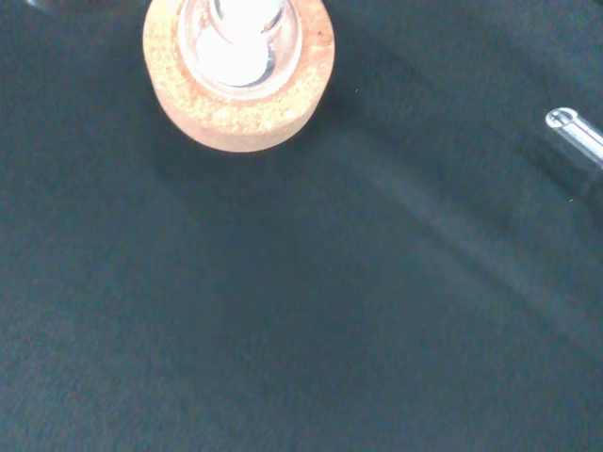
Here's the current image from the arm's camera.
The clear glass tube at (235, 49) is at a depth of 229 mm.
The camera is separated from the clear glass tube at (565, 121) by 279 mm.
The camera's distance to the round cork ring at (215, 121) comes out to 234 mm.
